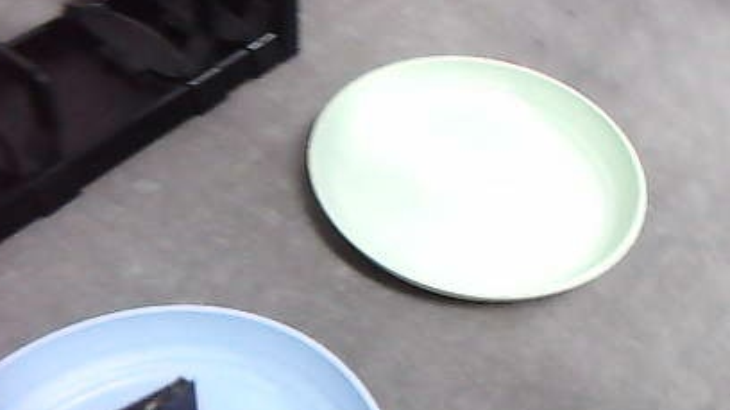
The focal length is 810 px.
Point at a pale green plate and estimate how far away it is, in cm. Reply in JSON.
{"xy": [467, 172], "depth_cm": 50.3}
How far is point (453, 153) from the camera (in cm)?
51.2
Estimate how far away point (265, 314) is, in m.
0.42
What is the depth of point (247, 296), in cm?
42.1
